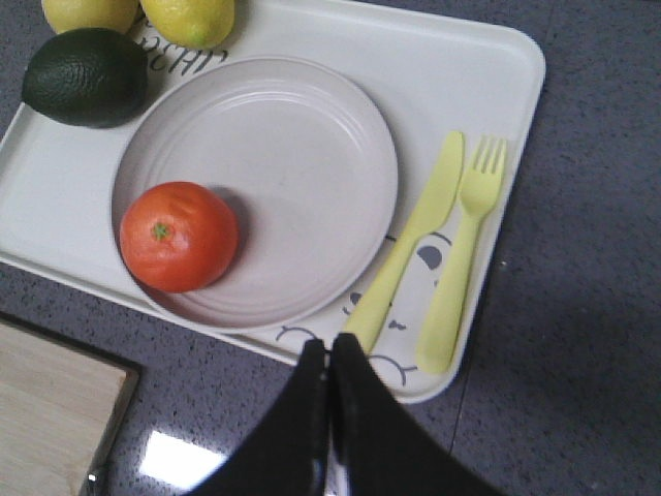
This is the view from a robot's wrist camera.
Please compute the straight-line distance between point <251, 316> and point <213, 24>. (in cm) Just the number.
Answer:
21.0
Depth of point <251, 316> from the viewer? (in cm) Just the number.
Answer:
33.6
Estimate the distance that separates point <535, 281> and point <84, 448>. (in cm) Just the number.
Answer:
30.0
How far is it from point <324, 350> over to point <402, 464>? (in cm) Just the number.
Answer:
4.0
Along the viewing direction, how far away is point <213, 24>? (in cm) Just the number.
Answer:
36.8
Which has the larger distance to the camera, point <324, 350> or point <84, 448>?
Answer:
point <84, 448>
